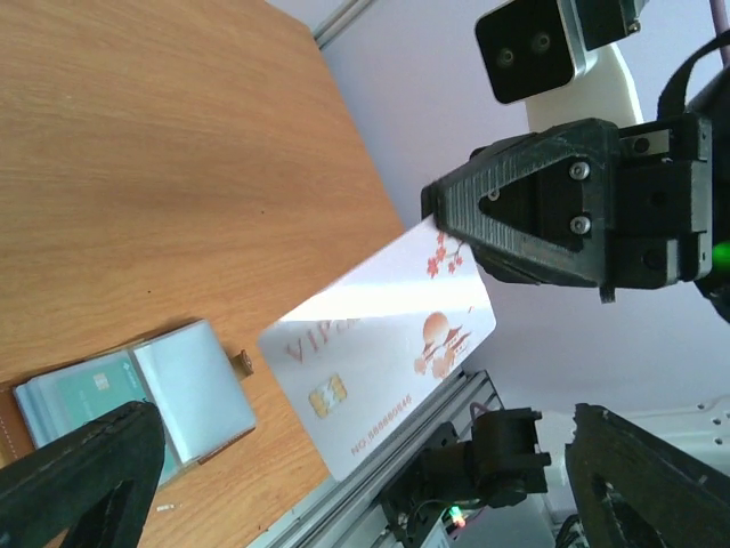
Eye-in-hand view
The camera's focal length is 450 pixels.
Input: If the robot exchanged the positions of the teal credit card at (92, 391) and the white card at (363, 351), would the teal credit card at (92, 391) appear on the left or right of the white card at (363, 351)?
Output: Right
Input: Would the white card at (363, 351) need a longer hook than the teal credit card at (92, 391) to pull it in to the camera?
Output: No
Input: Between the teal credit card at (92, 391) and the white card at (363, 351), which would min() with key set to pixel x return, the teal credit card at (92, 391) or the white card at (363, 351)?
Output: The teal credit card
